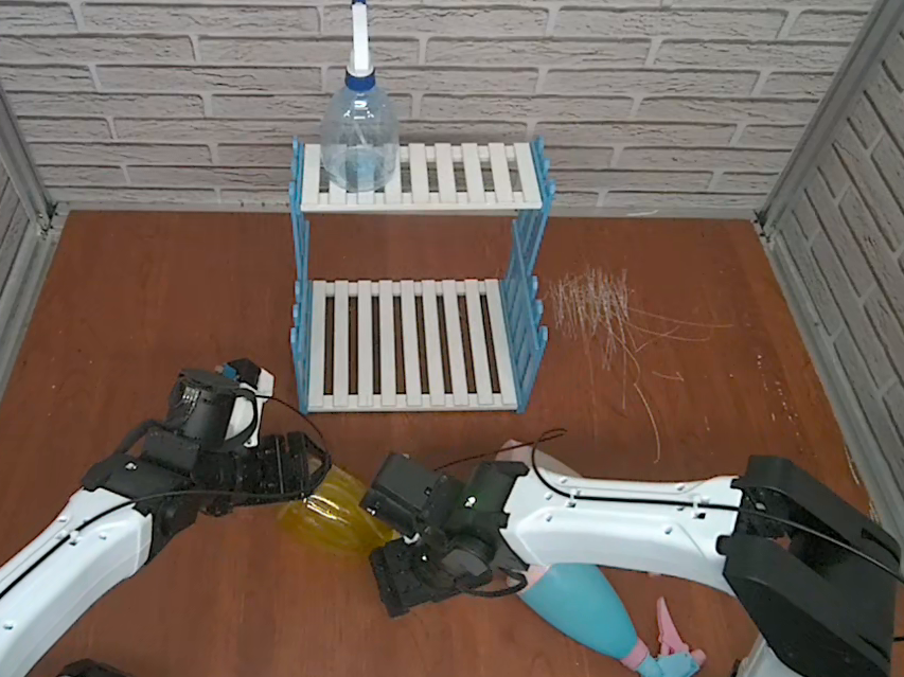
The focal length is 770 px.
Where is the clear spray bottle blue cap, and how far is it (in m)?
(359, 136), 0.888 m
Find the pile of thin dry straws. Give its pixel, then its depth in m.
(599, 300), 1.123 m
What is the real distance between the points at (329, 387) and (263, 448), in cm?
25.0
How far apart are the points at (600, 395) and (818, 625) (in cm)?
58.3
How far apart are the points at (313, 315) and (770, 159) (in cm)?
74.4
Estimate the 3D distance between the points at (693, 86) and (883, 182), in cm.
27.4
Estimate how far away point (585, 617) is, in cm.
80.5
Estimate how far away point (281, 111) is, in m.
1.126
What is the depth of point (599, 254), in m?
1.189
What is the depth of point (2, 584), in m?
0.493
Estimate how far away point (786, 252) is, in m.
1.249
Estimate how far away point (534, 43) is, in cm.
104.1
